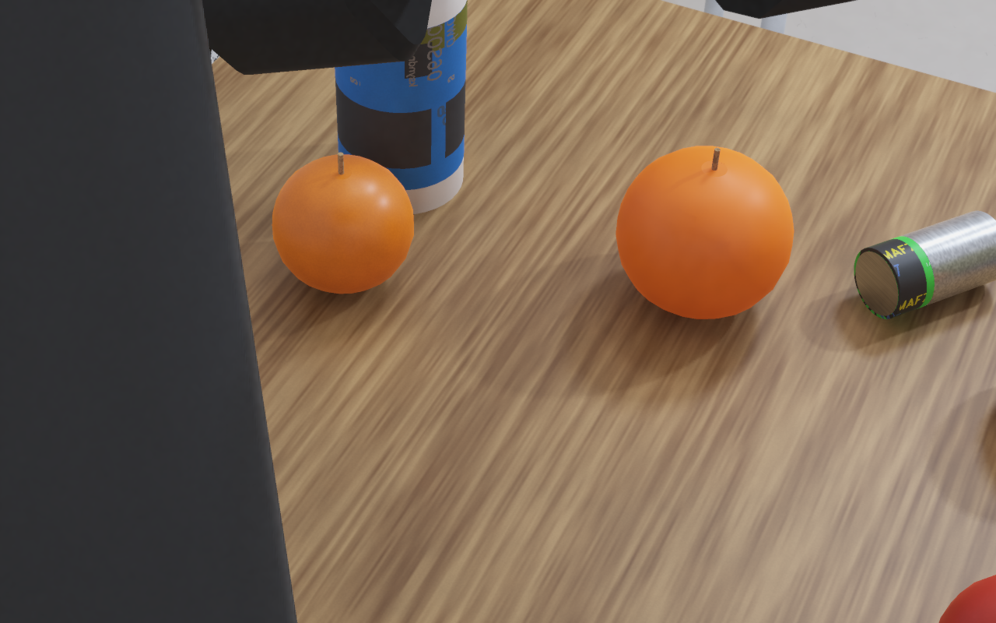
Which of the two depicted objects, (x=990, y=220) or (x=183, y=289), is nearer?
(x=183, y=289)

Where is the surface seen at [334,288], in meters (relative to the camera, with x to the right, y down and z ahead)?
(-0.071, -0.010, 0.703)

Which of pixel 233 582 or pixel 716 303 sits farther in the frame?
pixel 716 303

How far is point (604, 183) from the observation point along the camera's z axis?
2.585 ft

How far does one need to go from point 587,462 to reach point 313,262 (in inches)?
5.72

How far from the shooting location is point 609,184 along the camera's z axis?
0.788m

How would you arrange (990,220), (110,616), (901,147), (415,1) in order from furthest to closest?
(901,147), (990,220), (415,1), (110,616)

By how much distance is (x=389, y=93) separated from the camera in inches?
28.25

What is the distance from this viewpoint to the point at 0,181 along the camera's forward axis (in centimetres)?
23.8

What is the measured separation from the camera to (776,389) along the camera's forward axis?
2.263 feet

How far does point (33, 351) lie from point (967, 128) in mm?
665

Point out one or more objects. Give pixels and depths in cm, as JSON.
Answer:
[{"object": "battery", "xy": [927, 265], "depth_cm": 70.7}]

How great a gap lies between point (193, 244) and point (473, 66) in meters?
0.607

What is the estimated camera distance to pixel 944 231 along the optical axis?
71.8cm

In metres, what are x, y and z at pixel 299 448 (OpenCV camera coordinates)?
(-0.080, 0.055, 0.657)

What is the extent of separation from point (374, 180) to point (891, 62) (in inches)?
73.77

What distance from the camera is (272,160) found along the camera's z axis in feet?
2.601

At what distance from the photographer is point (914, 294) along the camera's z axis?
2.317ft
